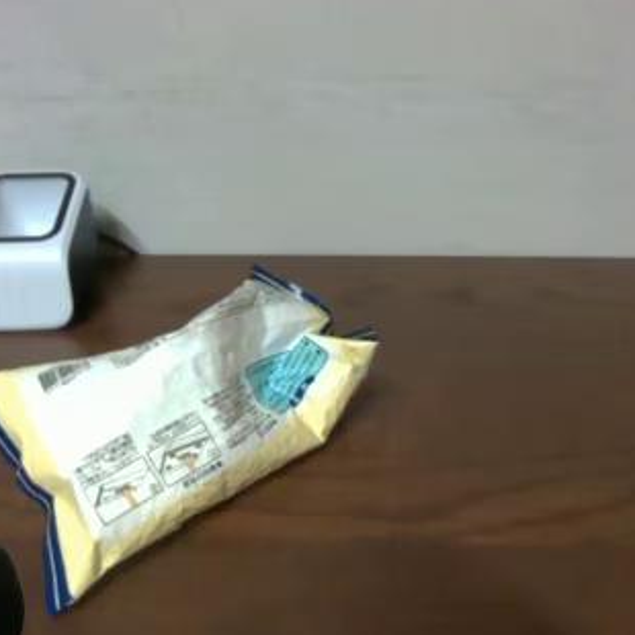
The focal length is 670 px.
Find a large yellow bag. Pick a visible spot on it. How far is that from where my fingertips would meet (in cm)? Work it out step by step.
Where the fingertips would meet: at (345, 602), depth ≈ 9.5 cm
Large yellow bag: at (136, 431), depth ≈ 31.7 cm
Ahead = object depth - fingertip depth = 31.7 - 9.5 = 22.2 cm
Right of the fingertips ≈ -10.0 cm
Down from the fingertips ≈ 0.0 cm
Distance = √(ahead² + right² + down²) = √(22.2² + (-10.0)² + 0.0²) = 24.3 cm
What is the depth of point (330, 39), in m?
0.51
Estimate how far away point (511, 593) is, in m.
0.29
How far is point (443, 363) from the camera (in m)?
0.45
